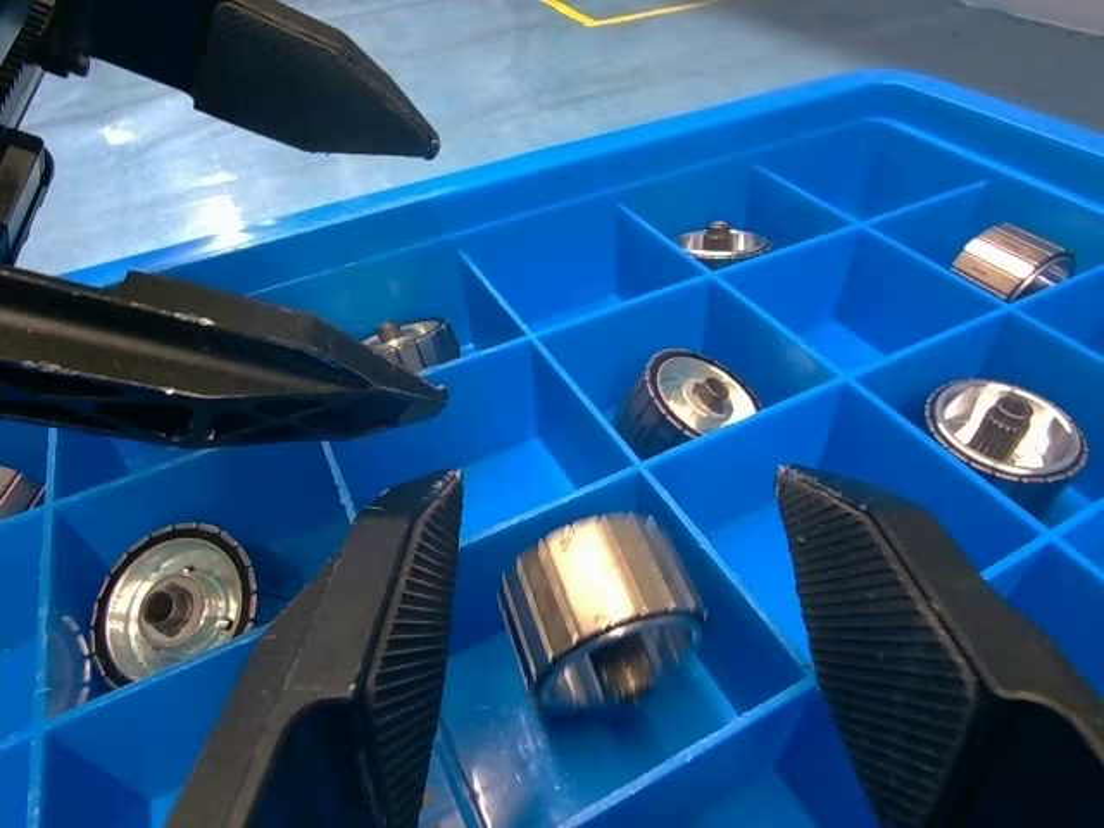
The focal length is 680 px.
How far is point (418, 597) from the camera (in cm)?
7.5
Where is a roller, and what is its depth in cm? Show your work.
Position in the image: (602, 611)
Endpoints: (514, 647), (688, 577)
Apparent span = √((688 - 514)² + (647 - 577)²) = 188 px
Real span ≈ 3.7 cm
Distance from the camera = focal length × real span / apparent span = 680 × 3.7 / 188 = 13.4 cm
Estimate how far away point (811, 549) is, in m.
0.091
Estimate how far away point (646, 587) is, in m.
0.127
